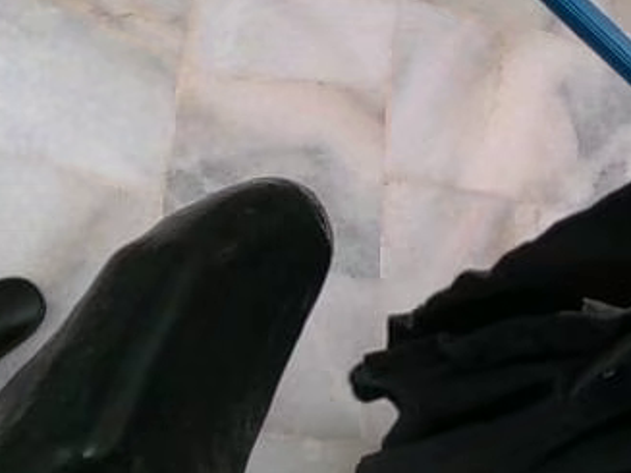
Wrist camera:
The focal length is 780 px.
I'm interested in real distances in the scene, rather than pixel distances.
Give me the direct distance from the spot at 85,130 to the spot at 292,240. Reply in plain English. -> The spot at 292,240 lies at a distance from the spot at 85,130 of about 79.6 cm.
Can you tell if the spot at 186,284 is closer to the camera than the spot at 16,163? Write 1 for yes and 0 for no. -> 1
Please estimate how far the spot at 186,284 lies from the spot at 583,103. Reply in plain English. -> The distance separating the spot at 186,284 and the spot at 583,103 is roughly 90.6 cm.
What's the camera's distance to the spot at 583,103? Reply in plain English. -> The spot at 583,103 lies at roughly 89.7 cm from the camera.
